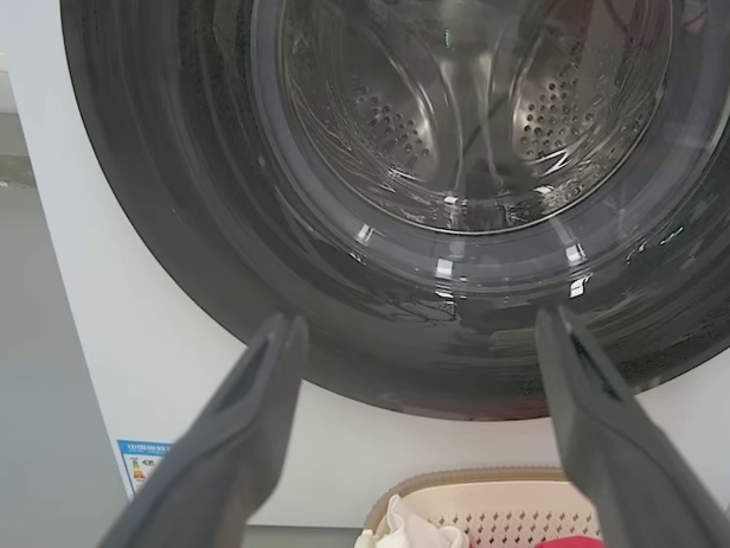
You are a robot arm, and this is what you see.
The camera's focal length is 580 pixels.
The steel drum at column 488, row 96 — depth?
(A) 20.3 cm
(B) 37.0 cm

(B) 37.0 cm

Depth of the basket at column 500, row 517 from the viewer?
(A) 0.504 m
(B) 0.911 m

(A) 0.504 m

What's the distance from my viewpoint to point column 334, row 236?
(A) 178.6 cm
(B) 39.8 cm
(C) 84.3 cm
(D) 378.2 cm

(B) 39.8 cm

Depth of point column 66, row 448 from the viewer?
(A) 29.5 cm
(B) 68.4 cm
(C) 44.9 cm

(B) 68.4 cm

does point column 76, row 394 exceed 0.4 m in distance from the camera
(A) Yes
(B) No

(A) Yes

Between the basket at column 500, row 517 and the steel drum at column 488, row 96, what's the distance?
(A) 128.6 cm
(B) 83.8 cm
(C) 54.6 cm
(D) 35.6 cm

(D) 35.6 cm

